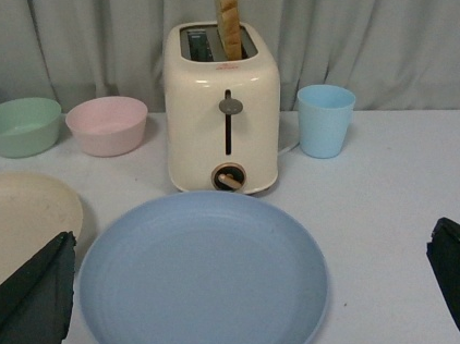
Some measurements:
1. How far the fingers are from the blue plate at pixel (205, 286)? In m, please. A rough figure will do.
0.33
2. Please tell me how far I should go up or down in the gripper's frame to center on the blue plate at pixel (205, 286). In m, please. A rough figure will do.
0.26 down
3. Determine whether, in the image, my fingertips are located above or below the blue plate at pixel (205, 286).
above
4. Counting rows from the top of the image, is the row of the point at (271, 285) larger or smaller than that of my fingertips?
larger
